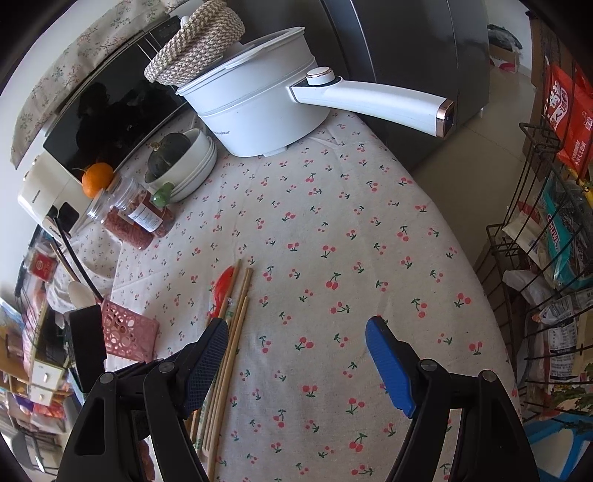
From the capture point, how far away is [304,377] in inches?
7.34

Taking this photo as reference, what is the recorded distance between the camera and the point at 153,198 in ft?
1.038

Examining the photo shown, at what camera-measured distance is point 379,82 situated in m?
0.310

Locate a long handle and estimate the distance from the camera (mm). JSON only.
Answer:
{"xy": [370, 101], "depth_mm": 183}

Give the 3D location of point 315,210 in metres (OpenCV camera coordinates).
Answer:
(0.020, -0.060, 0.269)

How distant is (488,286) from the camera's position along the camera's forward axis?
274 millimetres

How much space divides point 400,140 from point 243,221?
1.453 ft

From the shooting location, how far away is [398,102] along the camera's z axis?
163 mm

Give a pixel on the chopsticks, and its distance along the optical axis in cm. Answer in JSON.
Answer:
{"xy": [237, 315], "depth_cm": 23.8}

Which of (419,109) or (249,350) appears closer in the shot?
(419,109)

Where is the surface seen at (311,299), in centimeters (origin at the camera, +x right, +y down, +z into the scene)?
(1.3, 3.8, 22.0)

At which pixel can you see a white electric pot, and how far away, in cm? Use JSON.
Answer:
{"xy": [256, 111], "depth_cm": 26.7}

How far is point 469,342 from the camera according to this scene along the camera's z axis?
0.142m

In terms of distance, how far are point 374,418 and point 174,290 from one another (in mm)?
302

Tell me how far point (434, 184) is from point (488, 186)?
19.3 cm

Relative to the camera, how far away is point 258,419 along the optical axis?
18.0 centimetres

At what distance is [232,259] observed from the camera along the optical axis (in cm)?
28.3

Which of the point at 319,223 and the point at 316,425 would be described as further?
the point at 319,223

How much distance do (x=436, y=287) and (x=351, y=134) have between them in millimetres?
261

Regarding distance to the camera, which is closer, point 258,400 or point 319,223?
point 258,400
